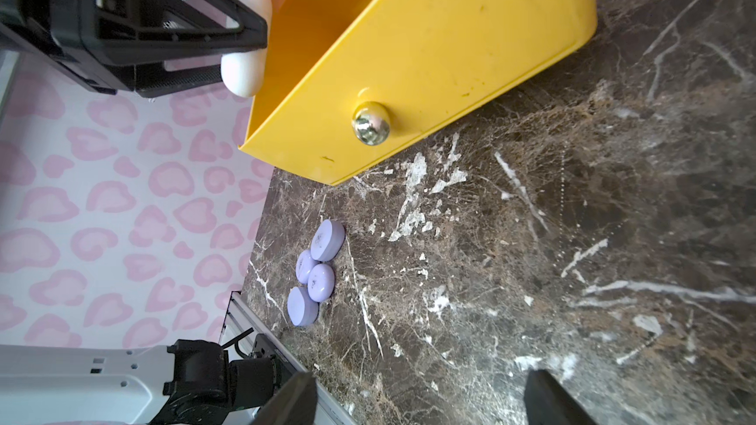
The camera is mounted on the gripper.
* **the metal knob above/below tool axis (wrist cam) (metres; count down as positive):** -0.06
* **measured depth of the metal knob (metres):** 0.17
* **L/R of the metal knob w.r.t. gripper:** left
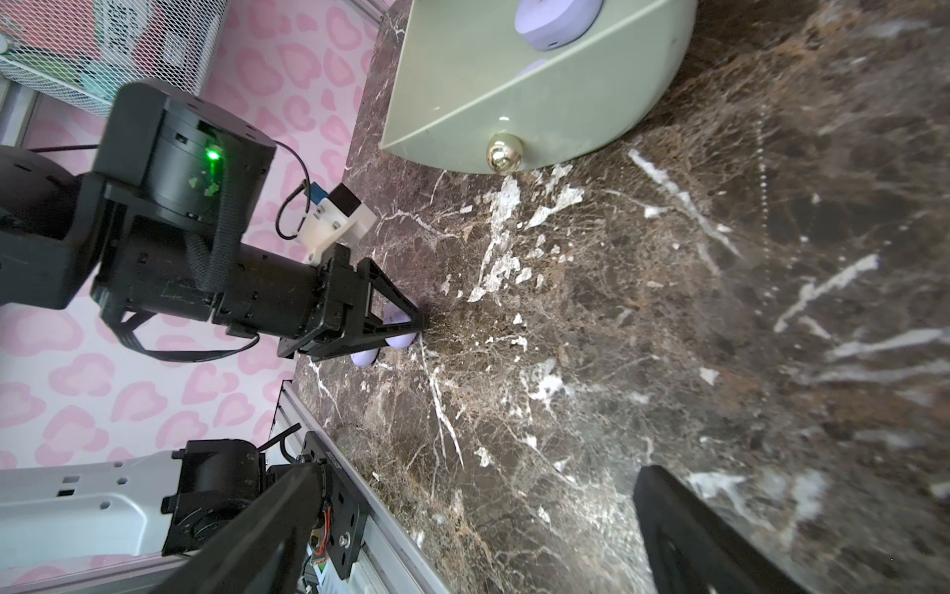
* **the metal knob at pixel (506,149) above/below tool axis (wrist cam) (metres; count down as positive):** -0.07
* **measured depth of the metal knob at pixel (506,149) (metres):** 0.20
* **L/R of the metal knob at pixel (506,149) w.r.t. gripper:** right
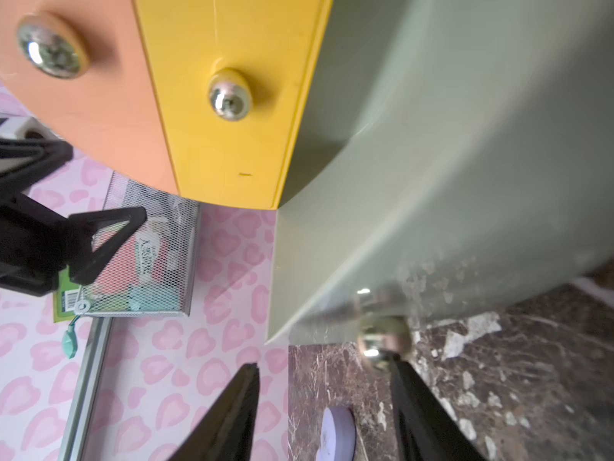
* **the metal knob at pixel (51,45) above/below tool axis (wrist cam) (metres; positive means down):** -0.10
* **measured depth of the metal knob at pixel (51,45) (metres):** 0.09
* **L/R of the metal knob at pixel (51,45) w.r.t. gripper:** left
